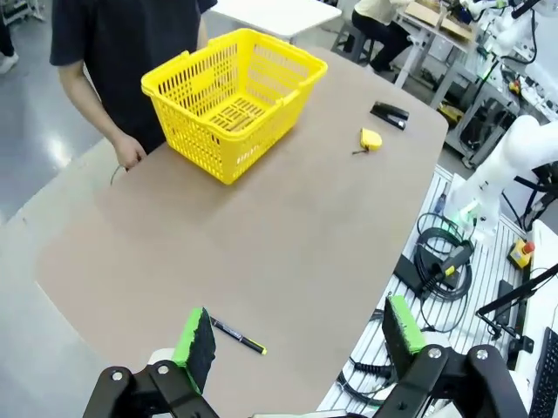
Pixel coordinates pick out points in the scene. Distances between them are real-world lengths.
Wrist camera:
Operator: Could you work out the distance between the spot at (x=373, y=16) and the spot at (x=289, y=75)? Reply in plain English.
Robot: The distance from the spot at (x=373, y=16) to the spot at (x=289, y=75) is 2.289 meters.
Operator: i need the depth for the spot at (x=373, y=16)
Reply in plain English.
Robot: The spot at (x=373, y=16) has a depth from the camera of 2.343 meters.
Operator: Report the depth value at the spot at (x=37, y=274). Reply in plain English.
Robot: The range from the camera to the spot at (x=37, y=274) is 0.490 meters.
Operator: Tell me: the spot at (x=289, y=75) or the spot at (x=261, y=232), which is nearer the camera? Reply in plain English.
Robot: Looking at the spot at (x=289, y=75) and the spot at (x=261, y=232), what sits nearer the lens is the spot at (x=261, y=232).
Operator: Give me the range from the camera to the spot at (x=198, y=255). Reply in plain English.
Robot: The spot at (x=198, y=255) has a depth from the camera of 0.583 meters.
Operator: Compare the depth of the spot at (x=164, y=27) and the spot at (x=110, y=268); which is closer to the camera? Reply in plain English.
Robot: Measured from the camera, the closer of the spot at (x=164, y=27) and the spot at (x=110, y=268) is the spot at (x=110, y=268).
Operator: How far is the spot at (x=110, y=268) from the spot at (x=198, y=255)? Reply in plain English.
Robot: The direct distance between the spot at (x=110, y=268) and the spot at (x=198, y=255) works out to 0.175 meters.
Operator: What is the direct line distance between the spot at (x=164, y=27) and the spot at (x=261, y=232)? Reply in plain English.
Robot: In the real scene, the spot at (x=164, y=27) and the spot at (x=261, y=232) are separated by 0.550 meters, point to point.
